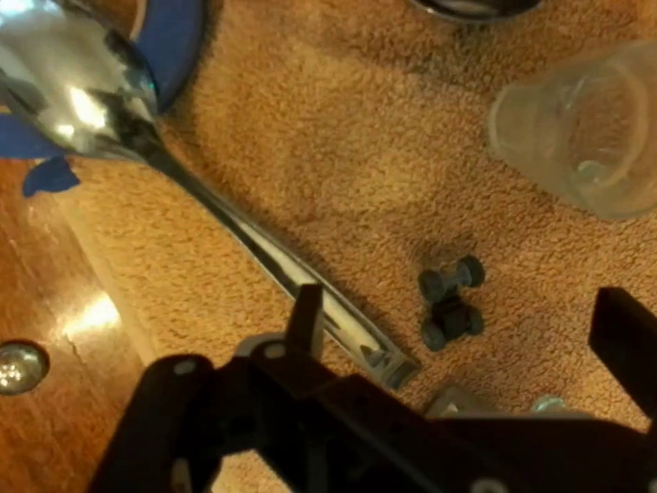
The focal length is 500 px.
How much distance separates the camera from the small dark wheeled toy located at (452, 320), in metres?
0.204 metres
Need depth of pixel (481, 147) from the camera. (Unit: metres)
0.199 metres
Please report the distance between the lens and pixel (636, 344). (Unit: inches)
5.1 inches
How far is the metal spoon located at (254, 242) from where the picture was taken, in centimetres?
18.9 centimetres
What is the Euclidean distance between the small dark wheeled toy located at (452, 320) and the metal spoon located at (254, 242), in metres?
0.086 metres
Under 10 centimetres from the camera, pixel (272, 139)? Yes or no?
no
